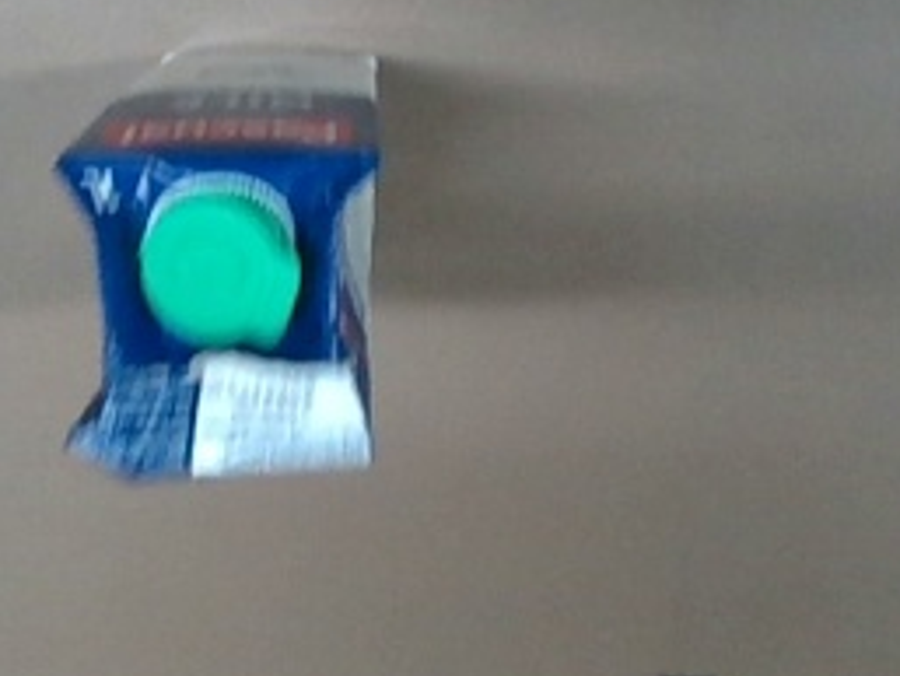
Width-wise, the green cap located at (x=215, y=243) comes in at 0.033 m.
